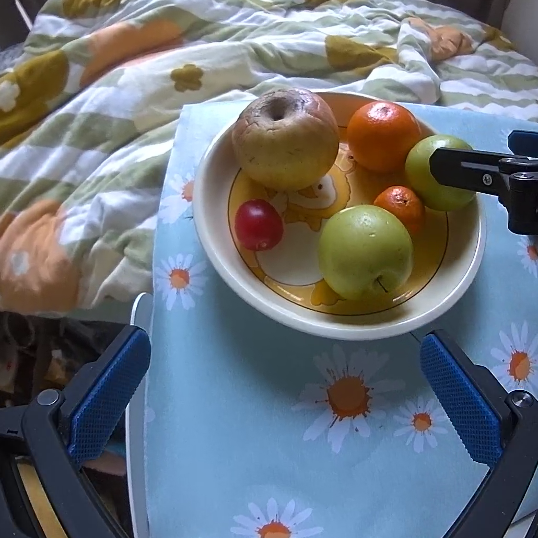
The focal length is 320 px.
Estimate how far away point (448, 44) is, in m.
0.700
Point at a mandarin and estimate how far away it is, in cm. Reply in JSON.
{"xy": [383, 131], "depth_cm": 21.0}
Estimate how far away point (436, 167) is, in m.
0.146
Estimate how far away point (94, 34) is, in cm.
52.6
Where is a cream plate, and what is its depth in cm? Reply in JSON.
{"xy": [281, 282], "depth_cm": 19.9}
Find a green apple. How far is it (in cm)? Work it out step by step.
Location: (365, 249)
Opposite edges: (319, 261), (411, 240)
Size in pixels = sqrt((411 - 319)**2 + (261 - 240)**2) = 94 px
Actual size ~ 5.2 cm
Depth = focal length * actual size / size in pixels = 320 * 5.2 / 94 = 17.7 cm
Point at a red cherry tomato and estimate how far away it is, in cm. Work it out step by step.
Location: (258, 225)
Opposite edges: (258, 199), (258, 250)
Size in pixels = 250 - 199 = 51 px
Actual size ~ 3.2 cm
Depth = focal length * actual size / size in pixels = 320 * 3.2 / 51 = 20.1 cm
